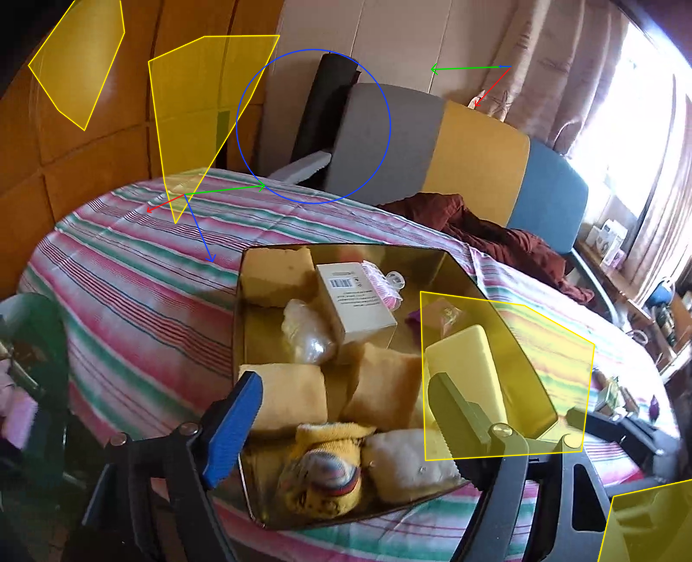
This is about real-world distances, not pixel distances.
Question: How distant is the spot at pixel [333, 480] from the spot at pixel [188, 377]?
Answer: 0.165 m

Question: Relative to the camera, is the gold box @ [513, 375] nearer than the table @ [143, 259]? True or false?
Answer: True

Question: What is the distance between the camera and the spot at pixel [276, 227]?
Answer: 0.424 m

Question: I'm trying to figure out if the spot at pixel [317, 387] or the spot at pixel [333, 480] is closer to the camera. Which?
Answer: The spot at pixel [333, 480]

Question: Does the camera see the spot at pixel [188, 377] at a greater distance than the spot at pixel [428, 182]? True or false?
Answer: False

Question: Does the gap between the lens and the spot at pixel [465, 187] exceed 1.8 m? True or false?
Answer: False

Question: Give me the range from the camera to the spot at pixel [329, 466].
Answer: 0.131 m

